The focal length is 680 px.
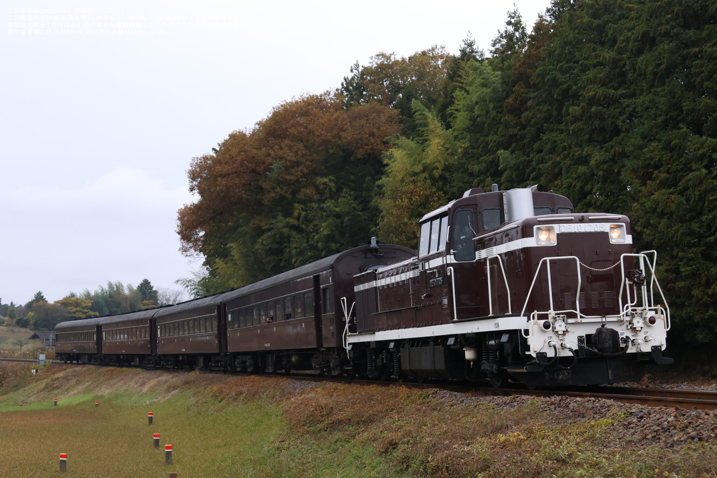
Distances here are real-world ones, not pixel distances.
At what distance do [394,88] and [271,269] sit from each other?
1780 centimetres

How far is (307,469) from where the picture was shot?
1206 cm

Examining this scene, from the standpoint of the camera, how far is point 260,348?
25641mm

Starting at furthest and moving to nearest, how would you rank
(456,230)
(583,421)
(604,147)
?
(604,147)
(456,230)
(583,421)

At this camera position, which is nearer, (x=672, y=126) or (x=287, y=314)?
(x=672, y=126)

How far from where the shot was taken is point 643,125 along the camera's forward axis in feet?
62.7

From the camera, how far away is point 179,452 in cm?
1593

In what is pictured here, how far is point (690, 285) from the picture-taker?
17.1 meters

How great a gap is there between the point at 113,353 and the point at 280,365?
2879 centimetres

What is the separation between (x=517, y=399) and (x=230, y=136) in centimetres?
3945

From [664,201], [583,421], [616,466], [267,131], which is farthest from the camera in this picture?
[267,131]

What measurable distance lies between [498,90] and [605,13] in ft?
19.3

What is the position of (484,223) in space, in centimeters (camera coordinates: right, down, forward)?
(234, -29, 1267)

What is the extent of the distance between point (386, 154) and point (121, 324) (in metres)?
23.0

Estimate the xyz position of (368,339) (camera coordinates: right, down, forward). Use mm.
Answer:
(240, 2541, 17250)

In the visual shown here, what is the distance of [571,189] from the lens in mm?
21766

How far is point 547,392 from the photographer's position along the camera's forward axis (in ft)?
37.0

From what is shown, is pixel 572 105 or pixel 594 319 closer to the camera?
pixel 594 319

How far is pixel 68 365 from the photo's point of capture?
5516cm

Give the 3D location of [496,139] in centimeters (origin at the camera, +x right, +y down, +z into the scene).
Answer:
(554, -400, 2742)

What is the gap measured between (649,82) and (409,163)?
598 inches

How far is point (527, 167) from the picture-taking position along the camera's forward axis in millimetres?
25641

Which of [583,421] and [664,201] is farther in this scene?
[664,201]
